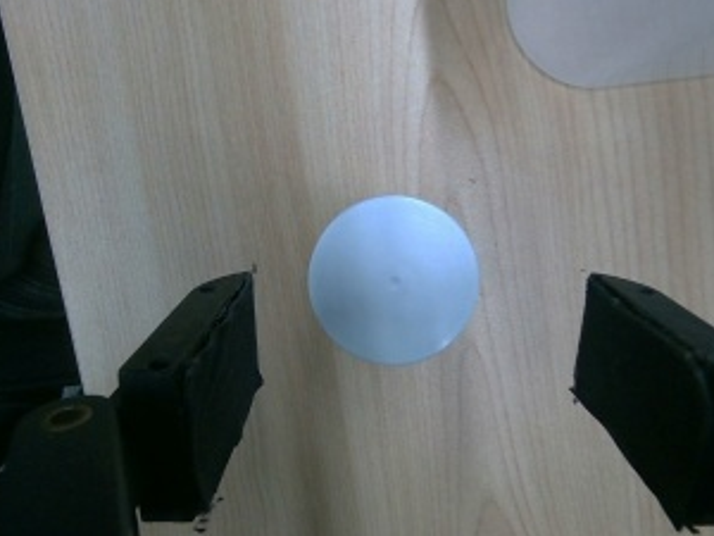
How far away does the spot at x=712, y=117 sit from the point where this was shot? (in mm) 168 mm
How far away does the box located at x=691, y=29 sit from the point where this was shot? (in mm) 165 mm
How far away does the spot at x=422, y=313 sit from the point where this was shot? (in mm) 121 mm
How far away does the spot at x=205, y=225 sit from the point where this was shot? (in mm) 172 mm
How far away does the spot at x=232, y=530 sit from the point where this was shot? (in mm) 184 mm
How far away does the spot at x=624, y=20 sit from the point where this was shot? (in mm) 164 mm
